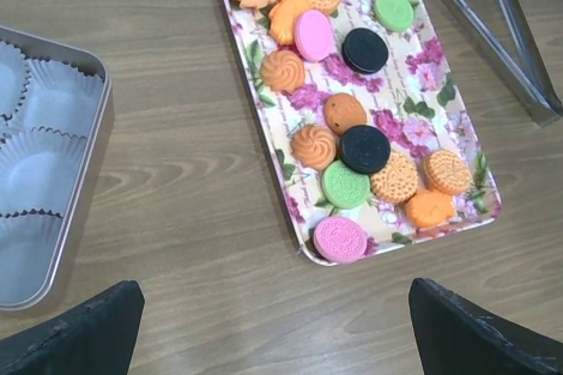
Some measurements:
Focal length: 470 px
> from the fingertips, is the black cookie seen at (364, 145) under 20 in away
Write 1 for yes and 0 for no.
1
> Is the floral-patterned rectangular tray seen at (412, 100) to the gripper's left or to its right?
right
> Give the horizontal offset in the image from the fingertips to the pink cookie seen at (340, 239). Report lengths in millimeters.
right by 53 mm
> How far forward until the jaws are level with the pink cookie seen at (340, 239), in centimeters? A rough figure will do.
around 16 cm
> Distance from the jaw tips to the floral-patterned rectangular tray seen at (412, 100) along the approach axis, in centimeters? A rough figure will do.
around 32 cm
